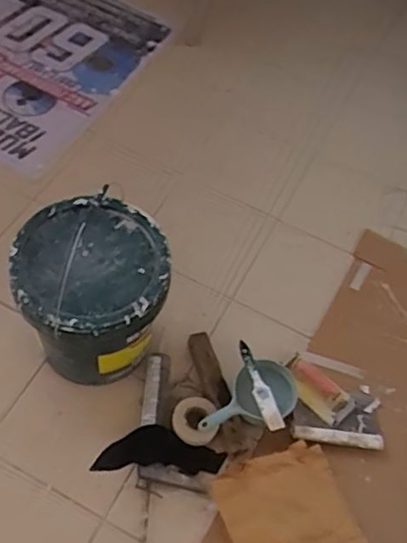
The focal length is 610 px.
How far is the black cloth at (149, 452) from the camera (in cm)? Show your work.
Opposite edges: (100, 452), (227, 457)
Actual span across the view: about 27.4 cm
Span in the image = sqrt((227 - 100)^2 + (457 - 452)^2) = 127 px
Depth = focal length * actual span / span in the image = 610 * 27.4 / 127 = 131.6 cm
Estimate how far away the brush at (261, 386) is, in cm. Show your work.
Opposite edges: (239, 340), (277, 430)
Actual span across the view: about 21.5 cm
Span in the image = sqrt((277 - 239)^2 + (430 - 340)^2) = 98 px
Depth = focal length * actual span / span in the image = 610 * 21.5 / 98 = 133.8 cm
